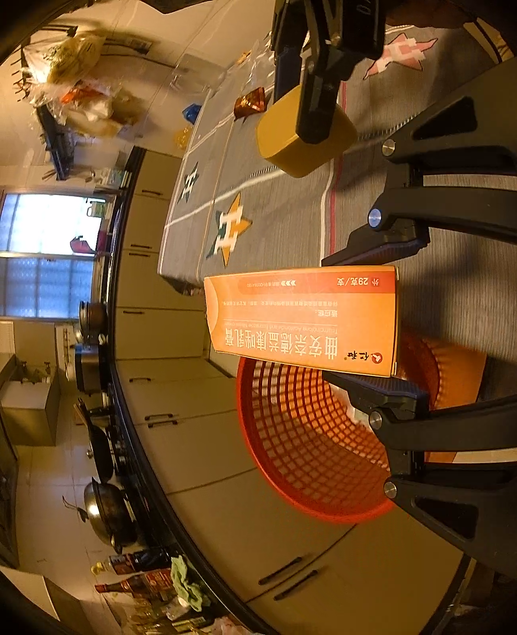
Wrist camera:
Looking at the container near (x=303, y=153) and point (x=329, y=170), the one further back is point (x=329, y=170).
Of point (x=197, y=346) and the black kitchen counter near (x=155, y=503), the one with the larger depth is point (x=197, y=346).
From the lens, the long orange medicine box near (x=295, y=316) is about 0.11 metres away.
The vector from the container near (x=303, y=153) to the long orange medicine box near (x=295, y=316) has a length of 0.10 metres.
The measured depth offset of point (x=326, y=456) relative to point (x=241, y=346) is 0.12 metres.
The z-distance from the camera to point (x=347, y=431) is 0.29 metres.
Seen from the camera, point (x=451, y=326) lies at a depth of 0.11 metres.
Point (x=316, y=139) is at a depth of 0.11 metres.
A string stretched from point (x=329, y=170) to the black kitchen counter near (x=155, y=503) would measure 0.78 metres.
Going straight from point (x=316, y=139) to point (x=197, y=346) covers 1.76 metres.
